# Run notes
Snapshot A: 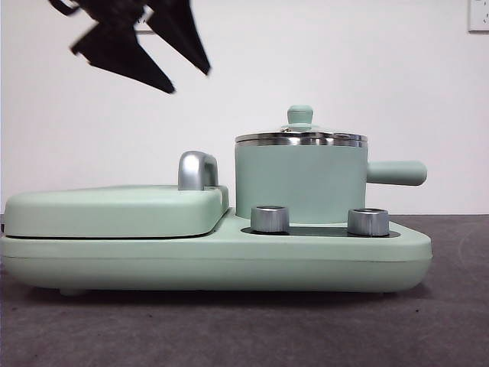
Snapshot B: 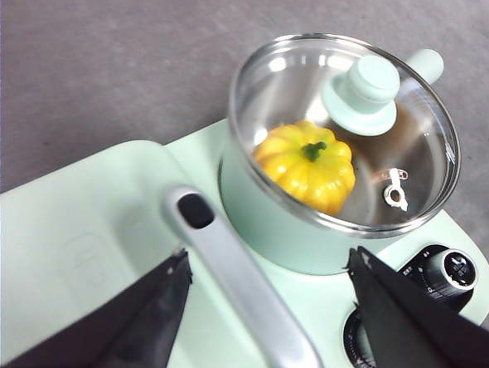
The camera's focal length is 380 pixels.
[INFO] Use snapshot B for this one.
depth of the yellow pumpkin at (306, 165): 10.5 in
